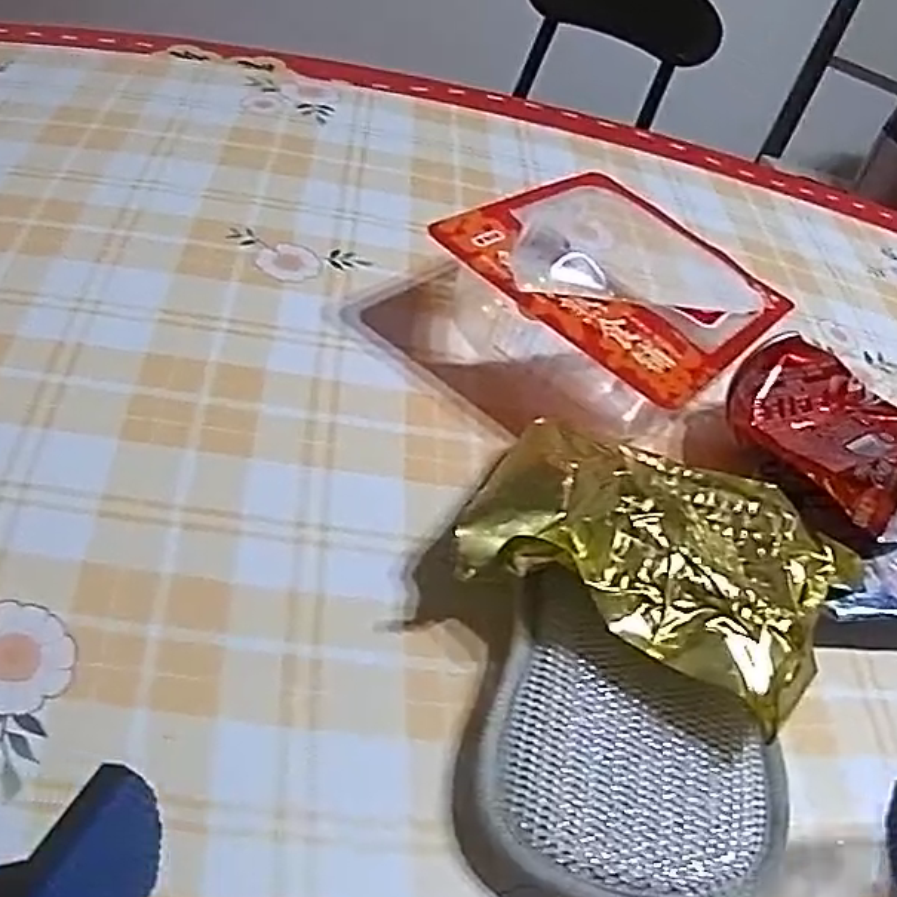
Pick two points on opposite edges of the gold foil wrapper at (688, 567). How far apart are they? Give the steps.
Actual span ≈ 12.1 cm
Edge pixels: (495, 467), (813, 633)
Apparent span = √((813 − 495)² + (633 − 467)²) = 359 px
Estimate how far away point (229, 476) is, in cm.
30.6
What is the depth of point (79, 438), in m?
0.29
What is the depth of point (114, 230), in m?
0.38
